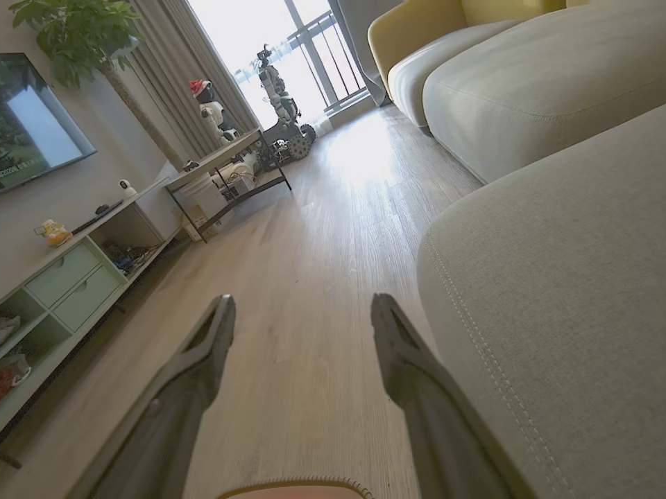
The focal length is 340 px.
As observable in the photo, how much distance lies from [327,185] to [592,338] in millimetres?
1853

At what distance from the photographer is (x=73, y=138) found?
7.112 ft

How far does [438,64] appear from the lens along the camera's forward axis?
1556mm

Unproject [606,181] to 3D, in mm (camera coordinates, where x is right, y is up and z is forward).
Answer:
(258, 64, 347)

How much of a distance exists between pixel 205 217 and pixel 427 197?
1.583 meters

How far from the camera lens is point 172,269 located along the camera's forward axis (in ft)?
7.078

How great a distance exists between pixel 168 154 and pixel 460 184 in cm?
240.0

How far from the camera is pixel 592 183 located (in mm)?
355

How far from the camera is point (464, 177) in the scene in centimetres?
129.4

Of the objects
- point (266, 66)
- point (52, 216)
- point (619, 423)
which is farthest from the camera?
point (266, 66)

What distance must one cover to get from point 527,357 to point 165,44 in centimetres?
391.5

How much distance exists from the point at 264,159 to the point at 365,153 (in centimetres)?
153.4

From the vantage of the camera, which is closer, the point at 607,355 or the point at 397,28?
the point at 607,355

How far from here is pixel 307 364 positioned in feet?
2.813

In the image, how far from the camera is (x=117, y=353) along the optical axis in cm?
146.4

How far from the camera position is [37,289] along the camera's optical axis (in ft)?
4.479

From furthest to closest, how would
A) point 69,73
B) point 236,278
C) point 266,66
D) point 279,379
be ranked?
point 266,66 → point 69,73 → point 236,278 → point 279,379

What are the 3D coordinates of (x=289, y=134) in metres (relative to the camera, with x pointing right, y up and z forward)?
(-0.407, 1.065, 3.161)

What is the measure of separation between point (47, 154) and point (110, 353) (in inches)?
54.08

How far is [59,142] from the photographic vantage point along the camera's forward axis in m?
2.052

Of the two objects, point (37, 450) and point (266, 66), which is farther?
point (266, 66)

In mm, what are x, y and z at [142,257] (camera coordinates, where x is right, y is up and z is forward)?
(-1183, -50, 2031)

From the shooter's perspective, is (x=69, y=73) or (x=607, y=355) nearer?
(x=607, y=355)
